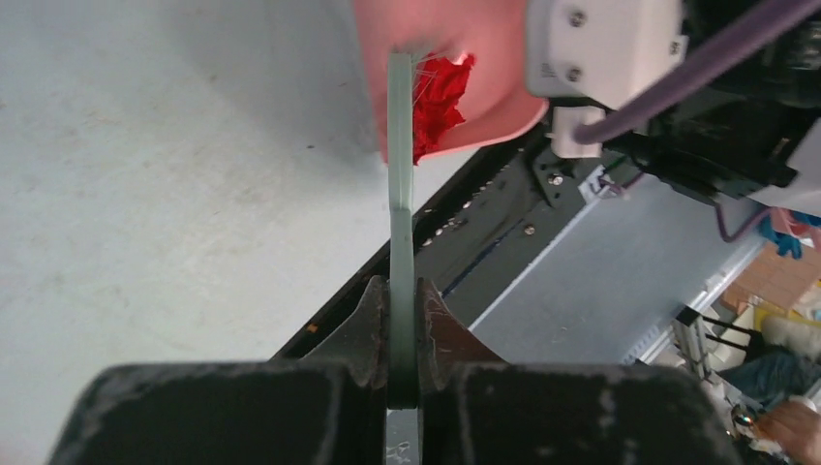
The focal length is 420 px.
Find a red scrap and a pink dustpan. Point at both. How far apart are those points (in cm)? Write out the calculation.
Red scrap: pixel (442, 77), depth ≈ 28.5 cm
Pink dustpan: pixel (454, 28), depth ≈ 28.0 cm
Offset in the image plane ≈ 3.2 cm
Depth offset = 28.5 − 28.0 = 0.5 cm
Total distance = √(offset in the image plane² + depth offset²) = √(3.2² + 0.5²) = 3.2 cm
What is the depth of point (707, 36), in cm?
17.6
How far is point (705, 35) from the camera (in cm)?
17.5
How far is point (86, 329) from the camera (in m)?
0.252
